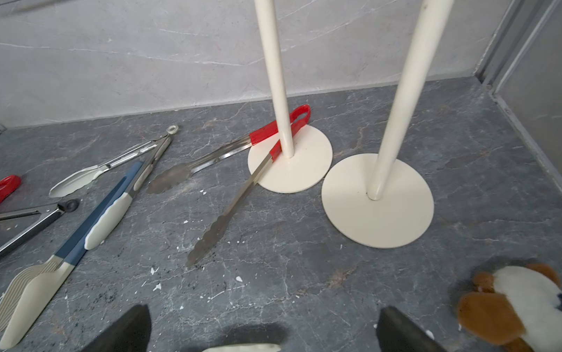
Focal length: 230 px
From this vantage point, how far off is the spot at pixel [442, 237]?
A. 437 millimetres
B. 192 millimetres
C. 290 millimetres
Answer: C. 290 millimetres
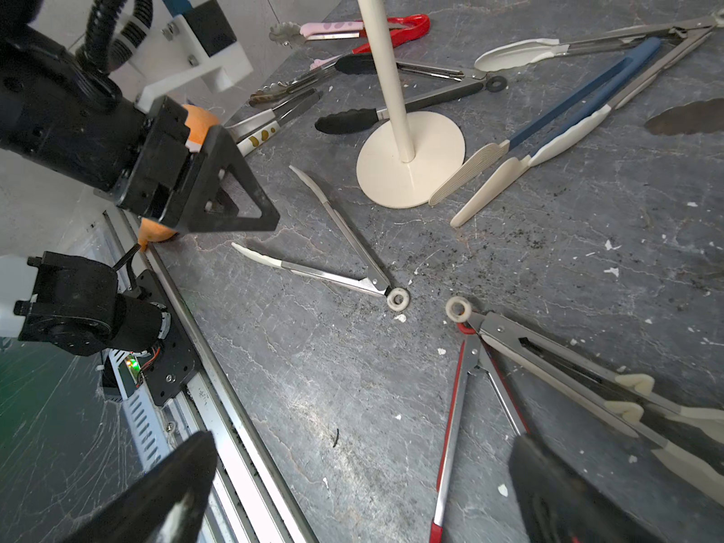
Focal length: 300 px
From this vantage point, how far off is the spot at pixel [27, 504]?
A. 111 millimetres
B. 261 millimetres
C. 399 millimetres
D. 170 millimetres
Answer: C. 399 millimetres
